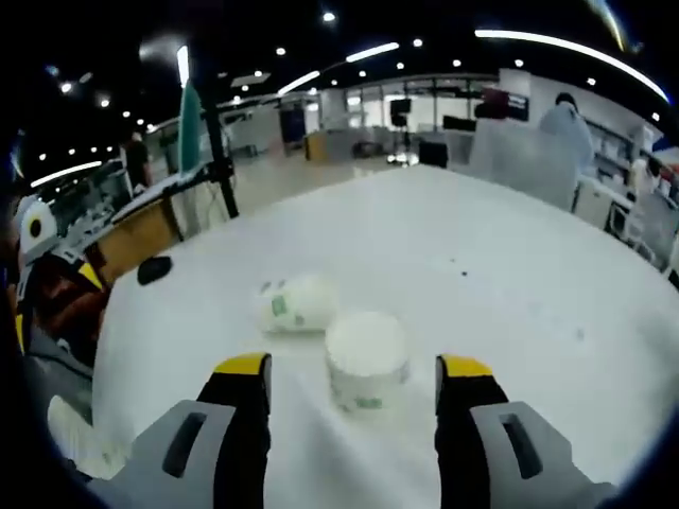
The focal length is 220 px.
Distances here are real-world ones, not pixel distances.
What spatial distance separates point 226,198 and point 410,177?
60.9cm

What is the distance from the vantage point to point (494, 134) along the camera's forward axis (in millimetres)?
631

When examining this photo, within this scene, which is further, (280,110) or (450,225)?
(280,110)

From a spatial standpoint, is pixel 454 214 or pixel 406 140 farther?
pixel 406 140

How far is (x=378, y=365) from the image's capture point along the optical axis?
11.1 centimetres

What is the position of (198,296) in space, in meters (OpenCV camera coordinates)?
(-0.232, 0.059, 0.283)

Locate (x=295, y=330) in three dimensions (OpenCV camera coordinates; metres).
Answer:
(-0.055, 0.072, 0.210)

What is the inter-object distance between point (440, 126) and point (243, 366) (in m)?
5.402

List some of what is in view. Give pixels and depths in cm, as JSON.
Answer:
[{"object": "upright white cup", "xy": [367, 358], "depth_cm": 11.4}, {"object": "tipped-over cup", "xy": [294, 302], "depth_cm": 19.2}]

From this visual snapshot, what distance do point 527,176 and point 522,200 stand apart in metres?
0.147

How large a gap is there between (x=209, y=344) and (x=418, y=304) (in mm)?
252

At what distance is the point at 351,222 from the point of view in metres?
0.447

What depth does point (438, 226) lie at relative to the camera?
41.1 centimetres

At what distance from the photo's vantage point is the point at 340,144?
4.423 meters

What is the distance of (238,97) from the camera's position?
3998mm

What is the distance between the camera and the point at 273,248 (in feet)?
1.258

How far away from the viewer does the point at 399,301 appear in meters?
0.258
